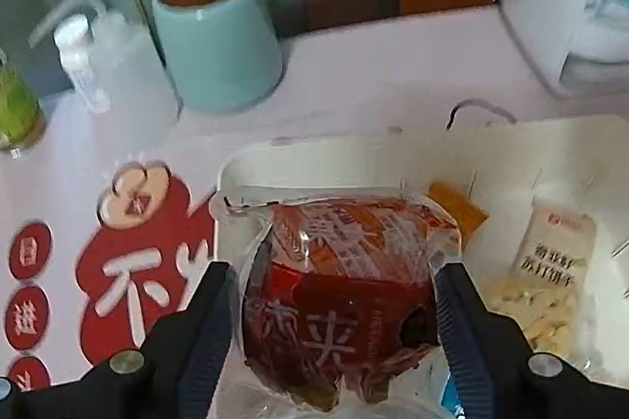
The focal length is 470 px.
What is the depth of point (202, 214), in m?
0.381
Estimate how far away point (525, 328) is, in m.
0.268
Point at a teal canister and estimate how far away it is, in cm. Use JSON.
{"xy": [217, 35], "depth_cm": 36.8}
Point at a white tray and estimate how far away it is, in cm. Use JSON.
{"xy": [595, 165], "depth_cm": 34.3}
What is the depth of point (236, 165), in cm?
30.8
